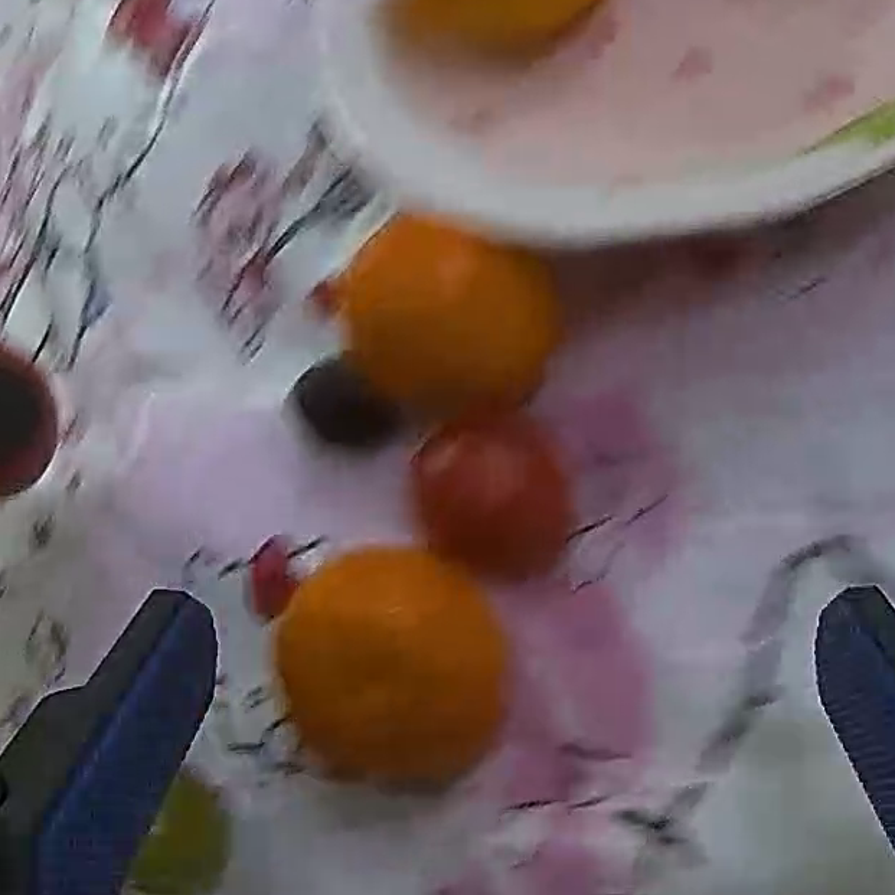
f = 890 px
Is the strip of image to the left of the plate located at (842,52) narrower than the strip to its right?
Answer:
no
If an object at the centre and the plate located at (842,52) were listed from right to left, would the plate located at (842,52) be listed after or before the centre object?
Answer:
before
